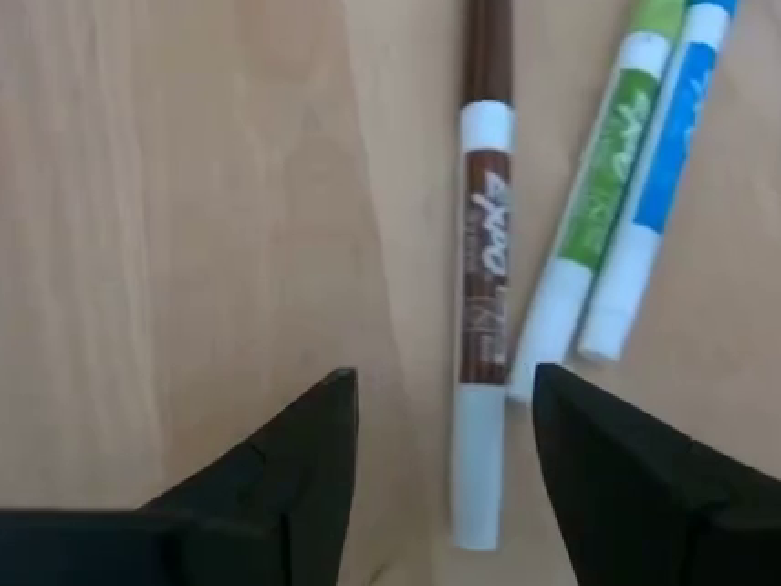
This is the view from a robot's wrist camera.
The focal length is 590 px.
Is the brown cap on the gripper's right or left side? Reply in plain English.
Right, as far as I can tell.

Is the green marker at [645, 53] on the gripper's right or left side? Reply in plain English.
Right, as far as I can tell.

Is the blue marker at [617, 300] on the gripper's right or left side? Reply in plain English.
Right, as far as I can tell.

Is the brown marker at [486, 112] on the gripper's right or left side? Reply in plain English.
Right, as far as I can tell.

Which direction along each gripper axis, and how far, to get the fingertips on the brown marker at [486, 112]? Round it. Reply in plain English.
It's 1 cm right, 5 cm up and 4 cm forward.

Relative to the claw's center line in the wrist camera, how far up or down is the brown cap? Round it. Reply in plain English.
6 cm up.

